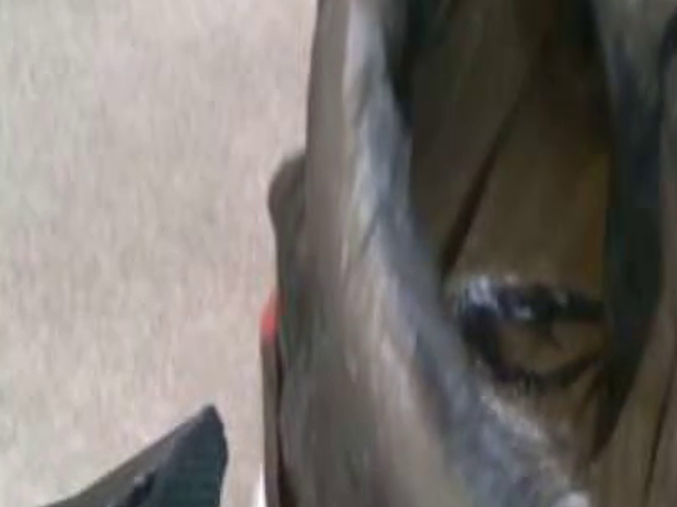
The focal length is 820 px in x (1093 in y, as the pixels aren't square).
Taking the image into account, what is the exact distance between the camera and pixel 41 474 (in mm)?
378

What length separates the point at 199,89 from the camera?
0.485m

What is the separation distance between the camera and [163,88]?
47.9 cm

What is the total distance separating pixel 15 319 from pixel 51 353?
0.062ft

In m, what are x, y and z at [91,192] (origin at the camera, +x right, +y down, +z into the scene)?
(-0.119, -0.020, 0.441)

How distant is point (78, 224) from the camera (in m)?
0.432

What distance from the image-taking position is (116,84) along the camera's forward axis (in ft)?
1.543

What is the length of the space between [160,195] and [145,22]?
0.276 ft

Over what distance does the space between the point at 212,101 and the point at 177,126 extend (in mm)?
24

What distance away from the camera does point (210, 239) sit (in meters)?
0.450

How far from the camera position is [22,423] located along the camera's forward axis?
1.263 ft

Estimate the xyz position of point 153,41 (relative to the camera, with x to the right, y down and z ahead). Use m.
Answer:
(-0.097, -0.085, 0.489)

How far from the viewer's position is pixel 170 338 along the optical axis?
421mm

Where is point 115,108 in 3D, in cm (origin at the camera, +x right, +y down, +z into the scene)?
(-11.2, -5.4, 46.4)

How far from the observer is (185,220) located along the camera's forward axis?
45.0cm
